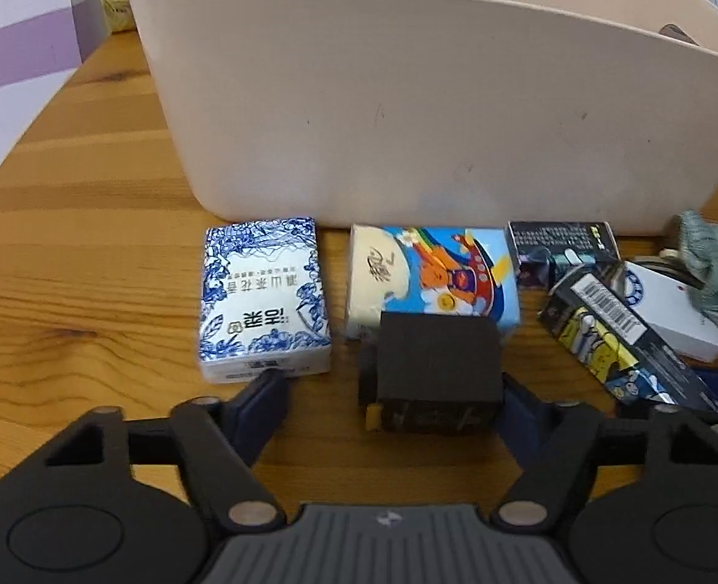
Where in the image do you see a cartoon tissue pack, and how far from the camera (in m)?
[431, 273], 0.173 m

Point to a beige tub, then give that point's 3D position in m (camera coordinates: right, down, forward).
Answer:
(449, 112), at (0.030, -0.060, 0.143)

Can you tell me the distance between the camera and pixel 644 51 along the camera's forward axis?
0.370 feet

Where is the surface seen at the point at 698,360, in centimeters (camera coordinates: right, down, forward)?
(15.7, 3.5, 17.0)

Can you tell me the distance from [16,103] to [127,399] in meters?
0.65

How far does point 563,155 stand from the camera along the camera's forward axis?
0.16 m

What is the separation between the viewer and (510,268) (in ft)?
0.57

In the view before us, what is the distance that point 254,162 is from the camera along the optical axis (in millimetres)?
171

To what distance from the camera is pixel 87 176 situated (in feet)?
0.78

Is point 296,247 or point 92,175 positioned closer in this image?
point 296,247

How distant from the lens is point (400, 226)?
7.83 inches

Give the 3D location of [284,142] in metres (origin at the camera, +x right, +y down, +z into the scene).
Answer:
(-0.028, -0.054, 0.161)

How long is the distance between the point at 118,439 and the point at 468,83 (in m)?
0.14

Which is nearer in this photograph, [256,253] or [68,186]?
[256,253]

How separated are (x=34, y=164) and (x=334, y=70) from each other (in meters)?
0.24

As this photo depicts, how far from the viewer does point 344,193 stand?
7.20 inches

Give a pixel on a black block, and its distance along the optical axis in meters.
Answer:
(429, 375), 0.139 meters

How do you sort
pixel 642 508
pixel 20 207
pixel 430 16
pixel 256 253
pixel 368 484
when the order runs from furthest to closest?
pixel 20 207, pixel 256 253, pixel 368 484, pixel 430 16, pixel 642 508

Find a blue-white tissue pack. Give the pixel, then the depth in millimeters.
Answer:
(264, 298), 165 millimeters

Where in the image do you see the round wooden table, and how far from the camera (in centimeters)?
[79,268], 19.9 centimeters

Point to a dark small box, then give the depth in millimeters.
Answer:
(563,242), 182 millimeters

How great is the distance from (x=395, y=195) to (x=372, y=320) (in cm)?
5.3

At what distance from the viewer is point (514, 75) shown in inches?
5.05
